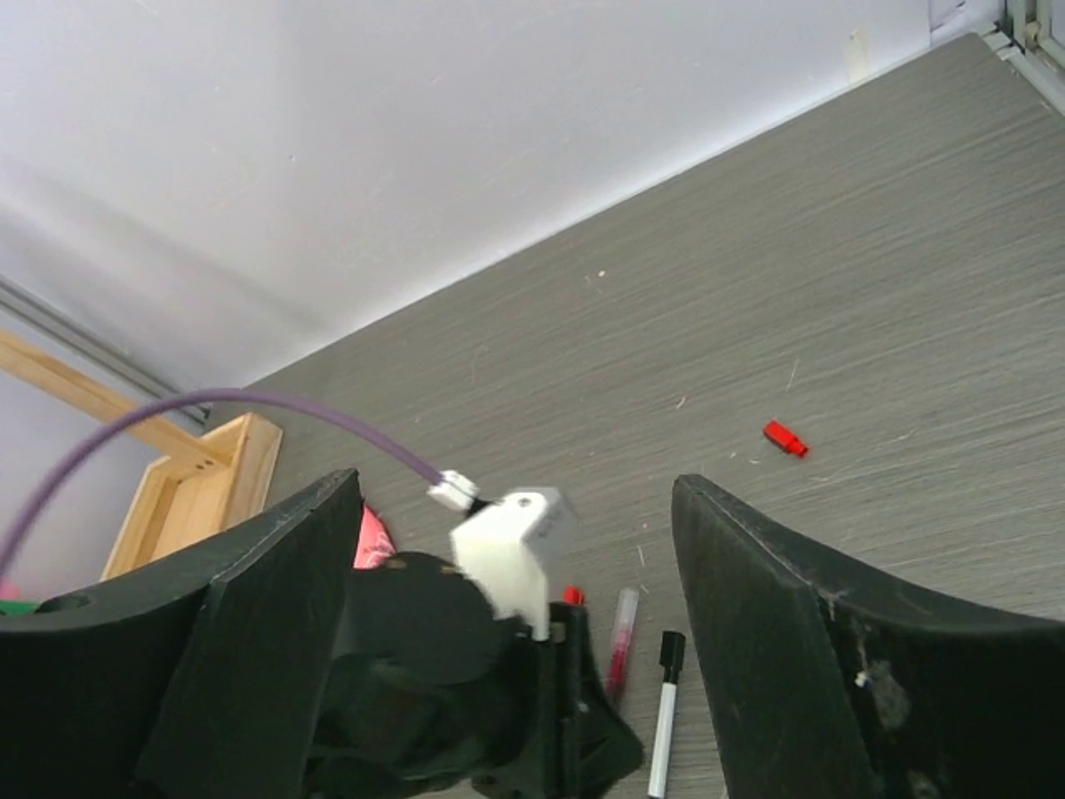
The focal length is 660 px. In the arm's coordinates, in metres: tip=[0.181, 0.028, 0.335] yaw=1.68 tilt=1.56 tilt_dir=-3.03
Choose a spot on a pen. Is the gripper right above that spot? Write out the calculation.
Pen: at (671, 658)
Going straight down, the gripper lands at: (832, 750)
Gap right in the picture: about -0.083 m
Gap up in the picture: about 0.064 m
Picture right, in the arm's axes = (cos(yaw), sin(yaw)) = (cos(1.68), sin(1.68)) = (-0.109, 0.994)
Picture up, in the arm's axes = (-sin(yaw), cos(yaw)) = (-0.994, -0.109)
Move = gap right * picture right + gap up * picture up = -0.083 * (-0.109, 0.994) + 0.064 * (-0.994, -0.109) = (-0.055, -0.089) m
Target = tip + move = (0.181, 0.028) + (-0.055, -0.089) = (0.126, -0.061) m
Distance to move = sqrt((-0.055)^2 + (-0.089)^2) = 0.105 m
Lined up (within 0.02 m)? 0.105 >= 0.02, so no
